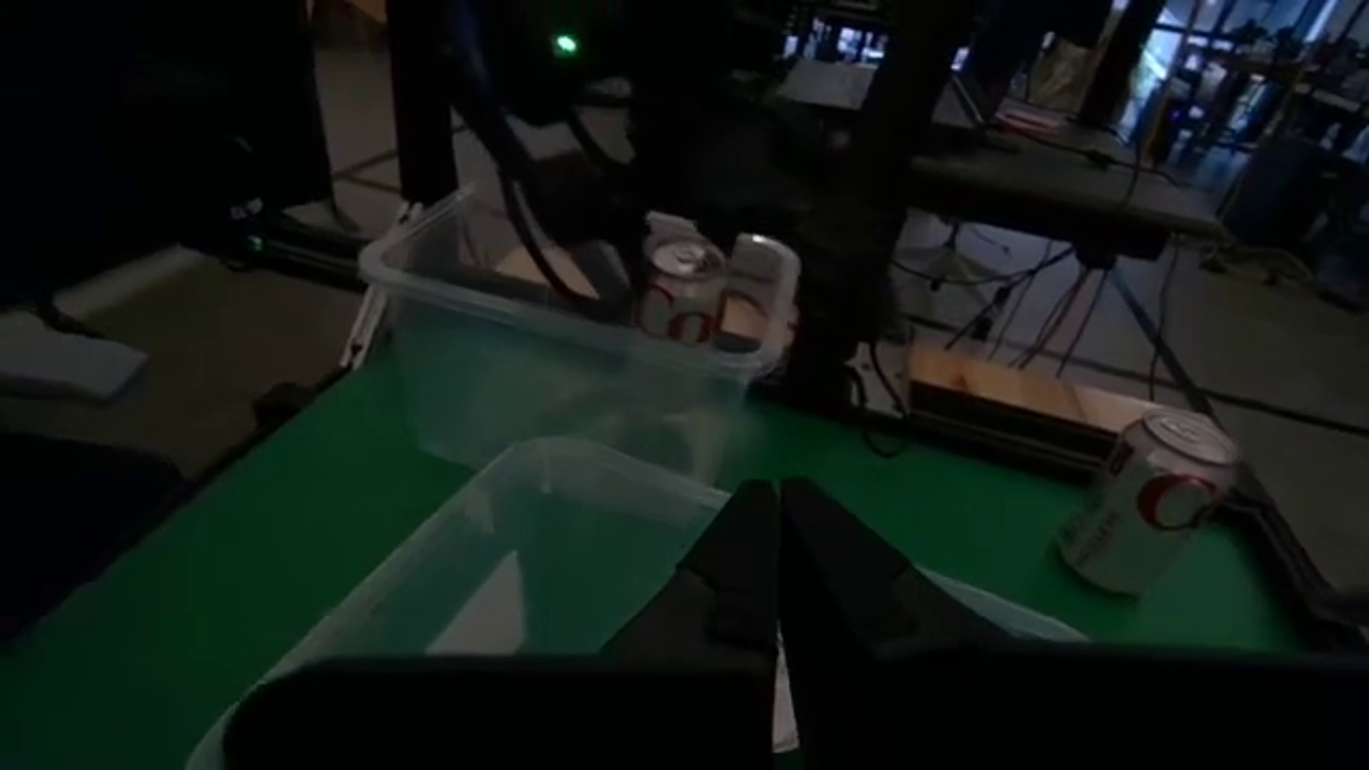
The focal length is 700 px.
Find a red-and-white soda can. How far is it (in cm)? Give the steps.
Position in the image: (1166, 478)
Opposite edges: (1084, 575), (1207, 422)
Span in the image = sqrt((1207 - 1084)^2 + (575 - 422)^2) = 196 px
Real span ≈ 12.9 cm
Depth = focal length * real span / span in the image = 700 * 12.9 / 196 = 46.1 cm
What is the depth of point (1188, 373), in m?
2.69
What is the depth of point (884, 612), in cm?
6.4
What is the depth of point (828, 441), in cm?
58.8
